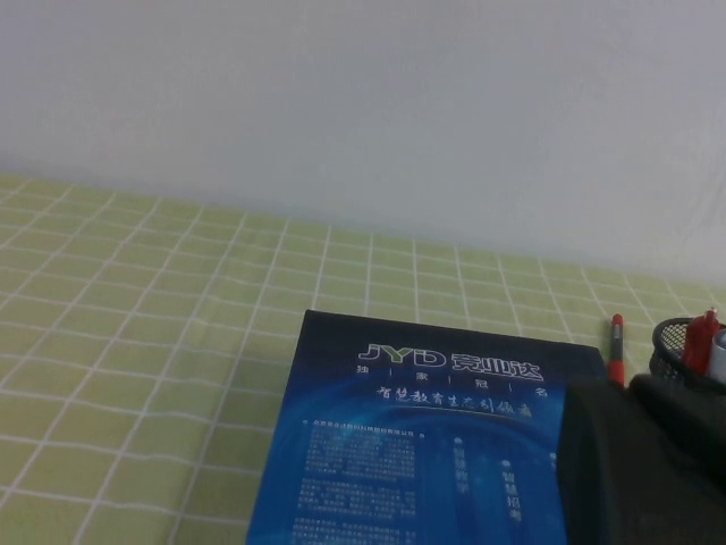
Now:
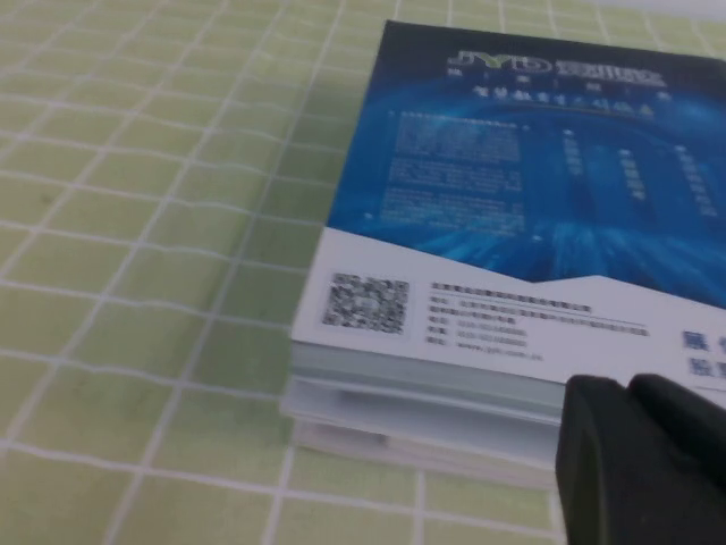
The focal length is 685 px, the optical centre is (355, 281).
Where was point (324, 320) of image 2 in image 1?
out of view
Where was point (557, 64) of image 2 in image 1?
[451, 357]
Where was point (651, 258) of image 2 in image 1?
out of view
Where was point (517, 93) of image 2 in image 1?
[416, 394]
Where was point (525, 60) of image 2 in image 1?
[424, 353]
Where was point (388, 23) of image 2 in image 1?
[307, 312]
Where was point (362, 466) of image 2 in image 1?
out of view
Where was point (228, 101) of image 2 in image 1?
[162, 378]
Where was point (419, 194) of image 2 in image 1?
[324, 525]
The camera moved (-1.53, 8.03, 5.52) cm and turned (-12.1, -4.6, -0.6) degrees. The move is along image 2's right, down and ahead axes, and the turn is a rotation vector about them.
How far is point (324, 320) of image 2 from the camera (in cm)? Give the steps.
Match in image 1: out of view, so can't triangulate
Depth by eye ≈ 22.5 cm
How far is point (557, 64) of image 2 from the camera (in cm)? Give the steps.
Match in image 1: (451, 357)
Lens distortion: small
Without the rotation = (451, 357) rotated by (12.1, 4.6, 0.6) degrees = (508, 213)
Disparity in y = 213 − 64 = 149 px
Pixels from centre = 213 − 281 = -68 px
Depth = (focal length × move down − pixels from centre × move ahead) / disparity = (685 × 8.03 − (-68) × 5.52) / 149 = (5500.55 − (-375.36)) / 149 = 5875.91 / 149 = 39.4 cm
